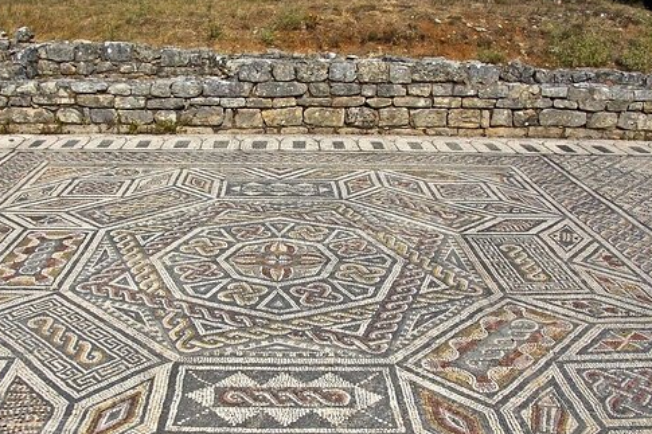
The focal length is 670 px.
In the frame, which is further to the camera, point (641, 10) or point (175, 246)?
point (641, 10)

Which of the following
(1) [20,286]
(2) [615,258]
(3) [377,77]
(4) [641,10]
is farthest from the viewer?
(4) [641,10]

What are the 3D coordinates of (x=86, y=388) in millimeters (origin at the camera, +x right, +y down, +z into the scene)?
(-908, 653, 2464)

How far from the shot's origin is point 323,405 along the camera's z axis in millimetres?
2458

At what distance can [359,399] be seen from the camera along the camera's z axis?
2.50m

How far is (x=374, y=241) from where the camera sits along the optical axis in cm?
402

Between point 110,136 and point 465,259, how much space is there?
397cm

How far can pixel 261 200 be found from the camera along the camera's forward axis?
4.62 meters

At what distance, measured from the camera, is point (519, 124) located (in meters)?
6.91

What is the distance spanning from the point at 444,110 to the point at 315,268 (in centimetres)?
369

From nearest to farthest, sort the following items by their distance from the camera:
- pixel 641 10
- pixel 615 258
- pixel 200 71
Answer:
pixel 615 258 < pixel 200 71 < pixel 641 10

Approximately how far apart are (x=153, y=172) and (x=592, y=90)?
449cm

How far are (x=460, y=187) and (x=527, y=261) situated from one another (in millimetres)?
1391

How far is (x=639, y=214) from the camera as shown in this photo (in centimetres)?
474

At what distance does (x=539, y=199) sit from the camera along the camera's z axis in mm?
4975

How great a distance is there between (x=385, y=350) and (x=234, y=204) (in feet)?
6.52

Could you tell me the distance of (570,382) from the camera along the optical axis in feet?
8.83

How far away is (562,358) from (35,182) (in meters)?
3.89

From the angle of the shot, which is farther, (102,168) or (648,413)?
(102,168)

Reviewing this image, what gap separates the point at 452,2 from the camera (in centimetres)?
1392

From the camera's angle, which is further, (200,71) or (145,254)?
(200,71)

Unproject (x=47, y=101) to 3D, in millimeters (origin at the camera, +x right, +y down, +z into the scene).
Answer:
(-2722, -1132, 6359)

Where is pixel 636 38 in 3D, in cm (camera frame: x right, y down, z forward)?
(561, -324, 1251)
